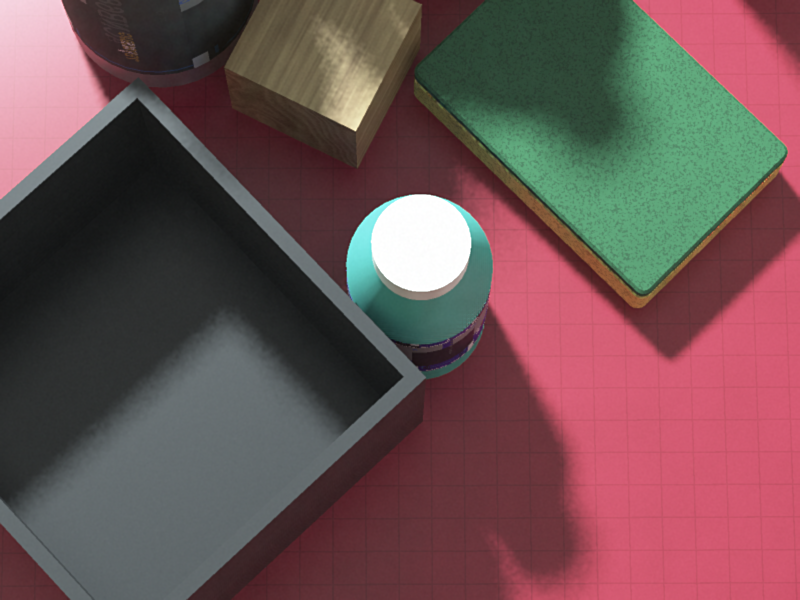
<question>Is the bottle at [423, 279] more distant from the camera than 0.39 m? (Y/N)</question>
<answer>Y.</answer>
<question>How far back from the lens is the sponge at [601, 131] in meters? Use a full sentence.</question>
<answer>The z-distance from the camera to the sponge at [601, 131] is 0.92 m.</answer>
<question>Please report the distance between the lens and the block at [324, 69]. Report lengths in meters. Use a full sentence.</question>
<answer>The block at [324, 69] appears at a camera distance of 0.90 m.</answer>
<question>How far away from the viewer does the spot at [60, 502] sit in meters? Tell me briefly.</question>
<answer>The scene depth at the spot at [60, 502] is 0.92 m.</answer>
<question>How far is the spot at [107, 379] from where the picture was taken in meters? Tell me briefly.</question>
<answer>The scene depth at the spot at [107, 379] is 0.92 m.</answer>
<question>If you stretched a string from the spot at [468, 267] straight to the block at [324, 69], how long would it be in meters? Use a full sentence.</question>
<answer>Measured in 3D, the distance from the spot at [468, 267] to the block at [324, 69] is 0.10 m.</answer>
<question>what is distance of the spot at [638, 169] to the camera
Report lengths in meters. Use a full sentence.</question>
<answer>The z-distance from the camera to the spot at [638, 169] is 0.92 m.</answer>
